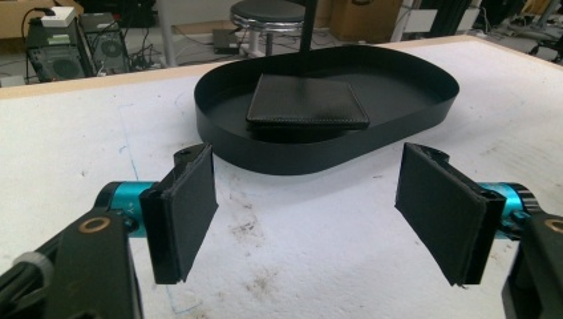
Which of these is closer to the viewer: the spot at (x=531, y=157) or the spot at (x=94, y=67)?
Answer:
the spot at (x=531, y=157)
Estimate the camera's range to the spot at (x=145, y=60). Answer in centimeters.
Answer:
175.9 centimeters
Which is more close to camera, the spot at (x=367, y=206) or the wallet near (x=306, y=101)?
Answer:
the spot at (x=367, y=206)
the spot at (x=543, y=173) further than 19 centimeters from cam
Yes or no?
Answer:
yes
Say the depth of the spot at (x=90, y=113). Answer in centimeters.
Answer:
26.3 centimeters
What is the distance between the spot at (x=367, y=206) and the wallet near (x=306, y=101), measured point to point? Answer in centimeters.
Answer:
10.7 centimeters
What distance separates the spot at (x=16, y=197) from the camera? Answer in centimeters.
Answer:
18.6 centimeters
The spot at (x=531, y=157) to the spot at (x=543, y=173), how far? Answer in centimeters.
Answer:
2.3 centimeters
